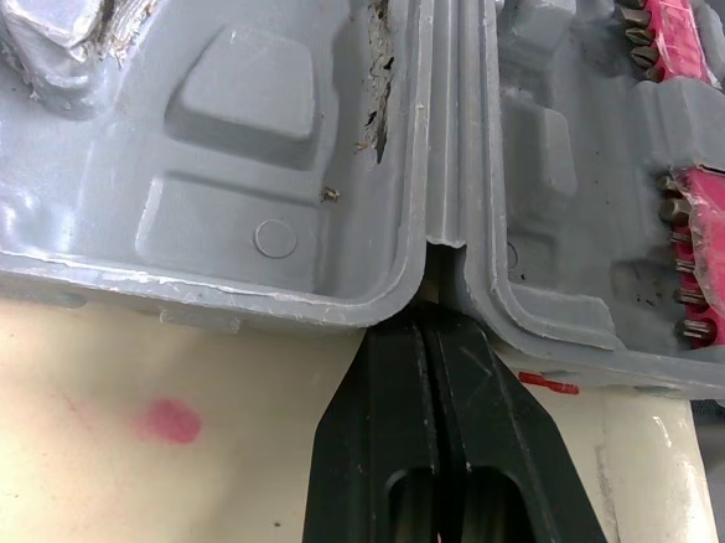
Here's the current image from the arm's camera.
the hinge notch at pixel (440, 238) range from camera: 8.1 cm.
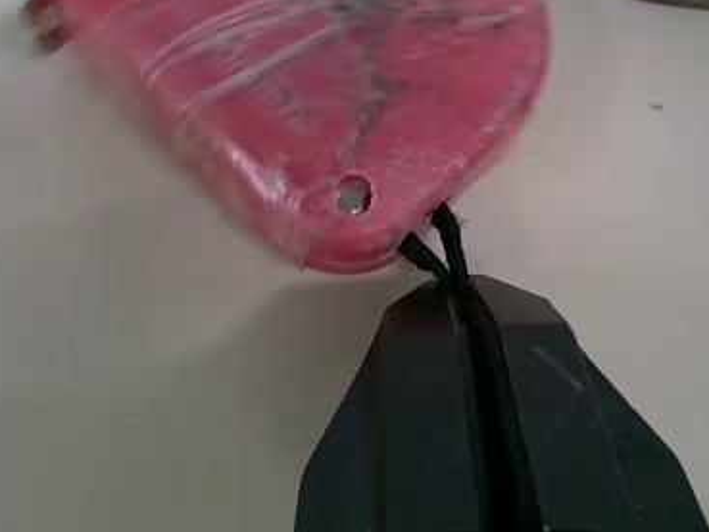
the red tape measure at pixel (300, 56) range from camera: 9.6 cm.
